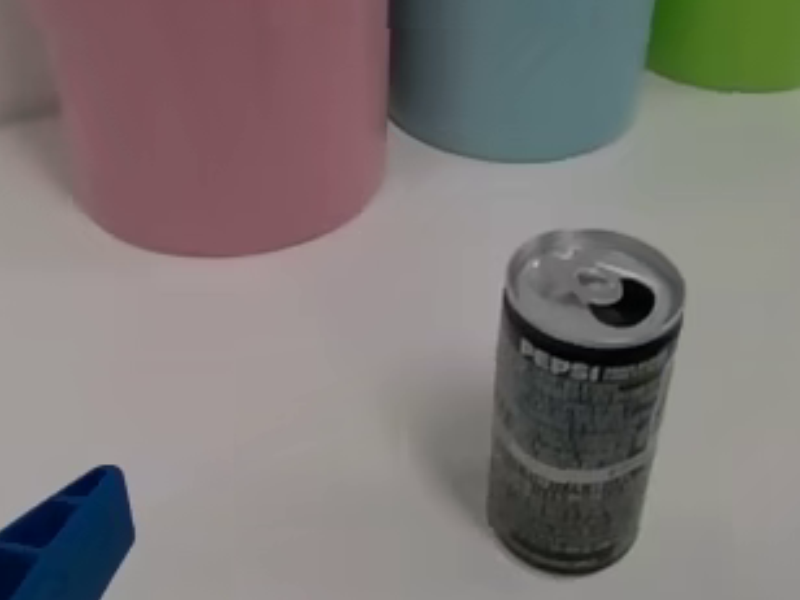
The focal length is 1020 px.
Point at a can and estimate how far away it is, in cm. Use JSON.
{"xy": [588, 403], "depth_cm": 28.6}
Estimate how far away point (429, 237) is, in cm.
48.1
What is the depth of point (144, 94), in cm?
41.2
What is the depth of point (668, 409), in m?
0.394
